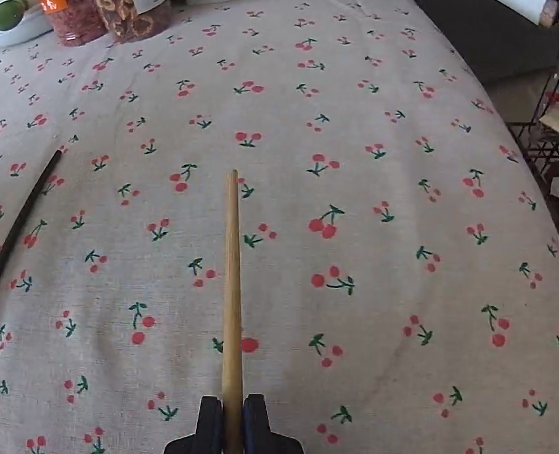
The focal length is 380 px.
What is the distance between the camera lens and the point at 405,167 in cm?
18.5

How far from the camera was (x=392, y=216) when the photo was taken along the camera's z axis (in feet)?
0.553

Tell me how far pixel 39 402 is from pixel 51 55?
0.296 metres

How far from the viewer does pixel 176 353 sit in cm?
13.7

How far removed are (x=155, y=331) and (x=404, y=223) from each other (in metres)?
0.117

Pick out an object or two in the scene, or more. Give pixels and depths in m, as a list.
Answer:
- bamboo chopstick (232,278): 0.141 m

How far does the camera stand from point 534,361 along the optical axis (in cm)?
12.6

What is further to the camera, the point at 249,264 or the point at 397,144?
the point at 397,144

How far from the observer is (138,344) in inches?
5.47

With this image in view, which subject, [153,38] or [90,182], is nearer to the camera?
[90,182]

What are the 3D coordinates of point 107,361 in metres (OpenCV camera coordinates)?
(-0.069, 0.052, 0.135)

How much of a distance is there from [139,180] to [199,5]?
0.678ft

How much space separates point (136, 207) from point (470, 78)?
236 millimetres

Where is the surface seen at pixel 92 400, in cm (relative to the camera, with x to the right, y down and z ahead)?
(-7.4, 6.7, 12.5)

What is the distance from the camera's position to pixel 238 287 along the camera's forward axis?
139 millimetres

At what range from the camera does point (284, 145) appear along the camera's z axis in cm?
19.4

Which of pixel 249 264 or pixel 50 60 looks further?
pixel 50 60

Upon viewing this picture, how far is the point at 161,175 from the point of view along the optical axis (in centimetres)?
18.7
